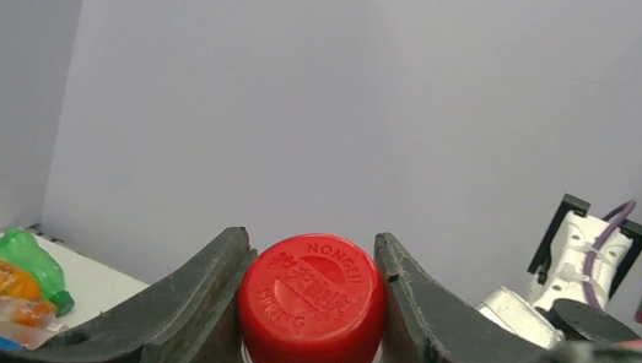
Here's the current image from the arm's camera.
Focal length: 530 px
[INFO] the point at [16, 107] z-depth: 32.4 inches.
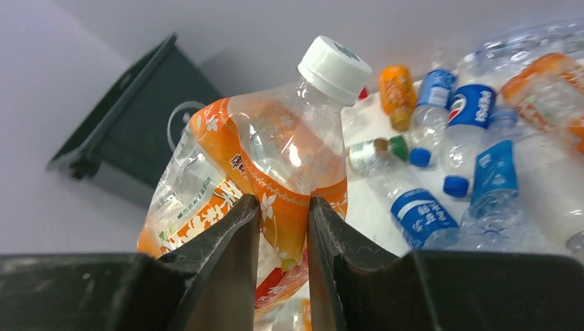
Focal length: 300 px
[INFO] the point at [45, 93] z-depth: 26.6 inches.
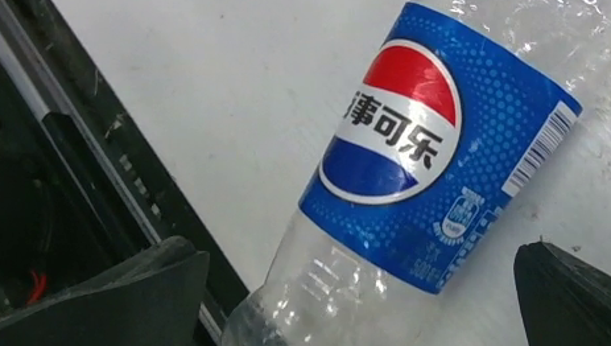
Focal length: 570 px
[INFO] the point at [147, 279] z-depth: 4.6 inches.
